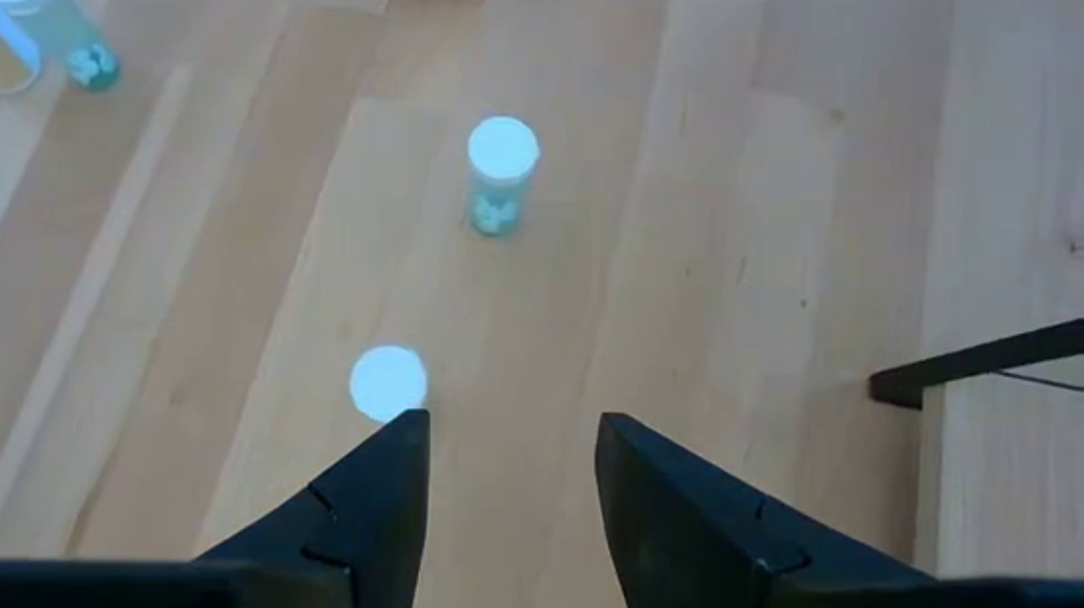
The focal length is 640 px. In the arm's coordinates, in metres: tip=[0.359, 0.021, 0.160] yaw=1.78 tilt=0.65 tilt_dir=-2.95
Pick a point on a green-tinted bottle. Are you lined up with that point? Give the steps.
Green-tinted bottle: at (500, 168)
Where the gripper would land, going straight down: (478, 495)
Offset right in the picture ~ 0.007 m
Offset up in the picture ~ 0.115 m
Picture right, in the arm's axes = (cos(yaw), sin(yaw)) = (cos(1.78), sin(1.78)) = (-0.208, 0.978)
Picture up, in the arm's axes = (-sin(yaw), cos(yaw)) = (-0.978, -0.208)
Move = offset right * picture right + offset up * picture up = 0.007 * (-0.208, 0.978) + 0.115 * (-0.978, -0.208) = (-0.114, -0.017) m
Target = tip + move = (0.359, 0.021) + (-0.114, -0.017) = (0.245, 0.004) m
Length of the move = sqrt((-0.114)**2 + (-0.017)**2) = 0.115 m
Lined up (within 0.02 m)? 0.115 >= 0.02, so no
